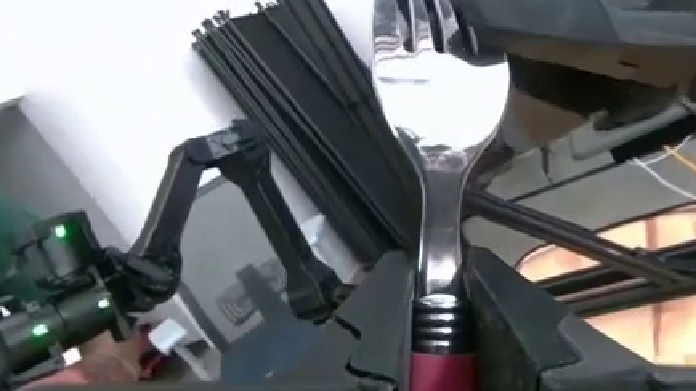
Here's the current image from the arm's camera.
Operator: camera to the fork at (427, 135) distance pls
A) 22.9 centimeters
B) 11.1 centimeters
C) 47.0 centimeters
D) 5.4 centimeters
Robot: B
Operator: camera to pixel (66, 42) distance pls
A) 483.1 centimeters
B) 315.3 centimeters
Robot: B
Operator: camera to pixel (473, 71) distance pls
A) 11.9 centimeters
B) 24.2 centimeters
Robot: A
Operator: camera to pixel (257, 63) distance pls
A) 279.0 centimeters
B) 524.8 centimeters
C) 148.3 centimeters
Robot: A
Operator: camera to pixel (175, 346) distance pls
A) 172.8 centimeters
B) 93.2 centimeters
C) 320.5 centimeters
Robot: A
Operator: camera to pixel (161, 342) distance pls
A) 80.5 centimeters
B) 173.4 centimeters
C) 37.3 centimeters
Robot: B
